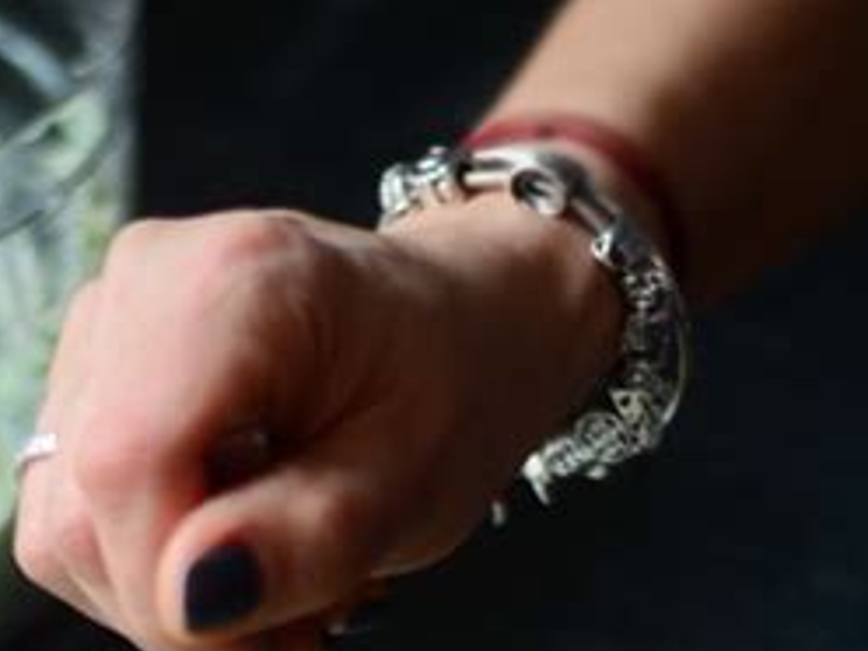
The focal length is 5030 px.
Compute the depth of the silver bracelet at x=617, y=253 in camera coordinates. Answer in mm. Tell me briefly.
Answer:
It's roughly 874 mm from the lens.
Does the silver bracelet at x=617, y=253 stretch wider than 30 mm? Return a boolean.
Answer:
true
